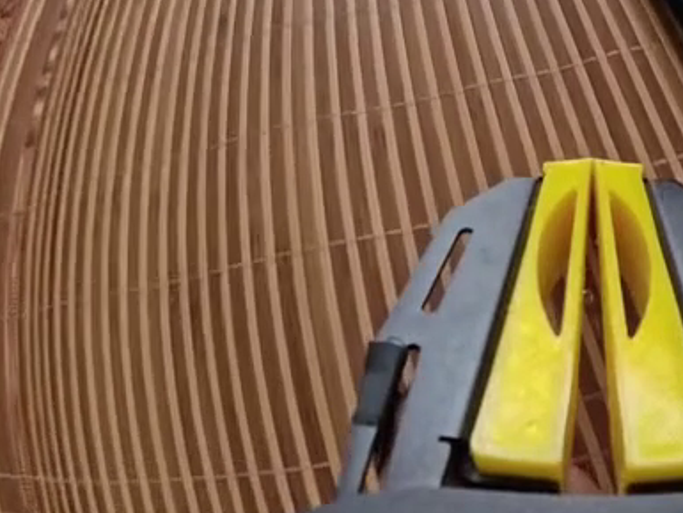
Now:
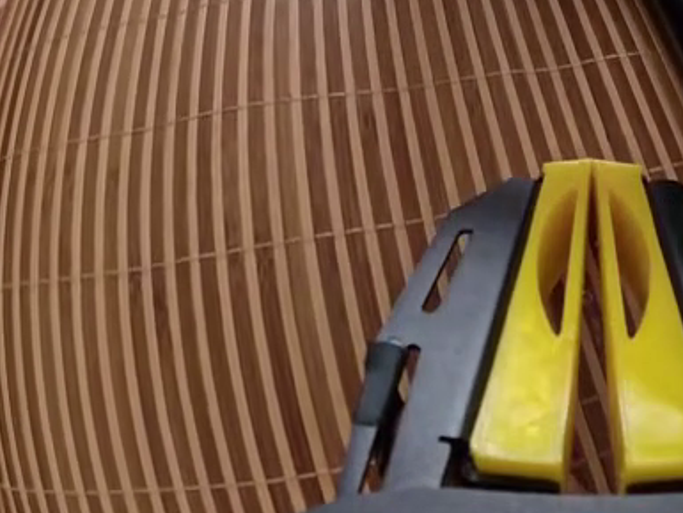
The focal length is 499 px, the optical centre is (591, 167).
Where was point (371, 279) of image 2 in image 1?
[381, 282]
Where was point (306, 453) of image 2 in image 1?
[319, 444]
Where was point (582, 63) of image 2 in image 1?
[584, 61]
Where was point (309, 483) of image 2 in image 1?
[322, 473]
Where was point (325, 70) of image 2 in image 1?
[338, 91]
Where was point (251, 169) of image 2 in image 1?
[273, 186]
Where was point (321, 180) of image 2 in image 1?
[335, 192]
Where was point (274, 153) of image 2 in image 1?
[293, 170]
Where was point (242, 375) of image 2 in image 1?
[265, 372]
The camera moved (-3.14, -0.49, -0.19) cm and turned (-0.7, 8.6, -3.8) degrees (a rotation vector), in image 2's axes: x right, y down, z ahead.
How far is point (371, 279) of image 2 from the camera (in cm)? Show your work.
In image 1: (381, 282)
Lens distortion: too large to triangulate
Depth by eye ≈ 17.4 cm
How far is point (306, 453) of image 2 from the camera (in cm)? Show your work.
In image 1: (319, 444)
Lens distortion: too large to triangulate
Depth by eye ≈ 14.3 cm
